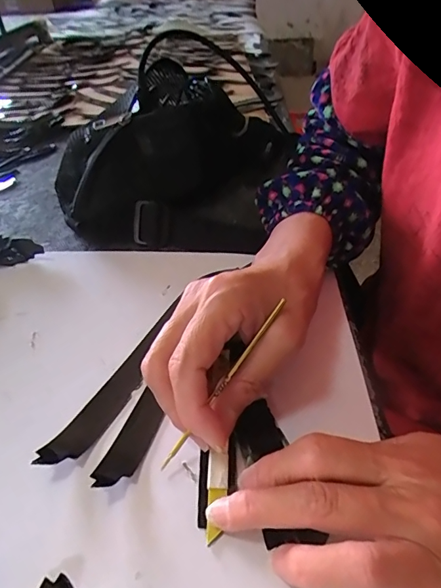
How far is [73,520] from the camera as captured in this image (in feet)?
0.662

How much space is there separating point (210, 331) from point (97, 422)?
0.092 m

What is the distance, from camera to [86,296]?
1.094 feet

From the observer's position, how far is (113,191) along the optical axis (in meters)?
0.373

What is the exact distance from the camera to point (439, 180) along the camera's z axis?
272mm

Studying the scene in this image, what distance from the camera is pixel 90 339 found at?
29.7 centimetres

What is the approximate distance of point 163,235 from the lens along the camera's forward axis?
1.217 feet

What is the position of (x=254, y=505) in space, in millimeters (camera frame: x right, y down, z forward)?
(14, 89, 180)

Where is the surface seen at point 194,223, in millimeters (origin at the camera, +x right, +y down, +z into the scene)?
(-23, -63, 385)

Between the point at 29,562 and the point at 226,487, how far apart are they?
9.2 cm

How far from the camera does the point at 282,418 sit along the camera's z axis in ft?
0.790

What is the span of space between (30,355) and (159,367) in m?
0.124

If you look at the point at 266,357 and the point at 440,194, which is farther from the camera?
the point at 440,194

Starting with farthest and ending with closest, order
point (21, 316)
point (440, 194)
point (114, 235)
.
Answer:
point (114, 235) > point (21, 316) > point (440, 194)

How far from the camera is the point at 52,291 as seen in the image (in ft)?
1.115

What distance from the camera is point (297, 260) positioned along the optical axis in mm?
263

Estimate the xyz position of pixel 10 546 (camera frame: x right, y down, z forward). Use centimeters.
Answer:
(-9.5, 11.4, 19.5)

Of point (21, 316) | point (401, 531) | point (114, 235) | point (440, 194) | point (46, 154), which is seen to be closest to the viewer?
point (401, 531)

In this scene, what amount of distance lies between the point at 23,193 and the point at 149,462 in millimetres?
352

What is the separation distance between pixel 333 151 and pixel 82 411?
28.2 cm

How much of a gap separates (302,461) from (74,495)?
0.114 meters

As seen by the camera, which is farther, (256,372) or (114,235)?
(114,235)

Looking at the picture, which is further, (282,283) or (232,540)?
(282,283)
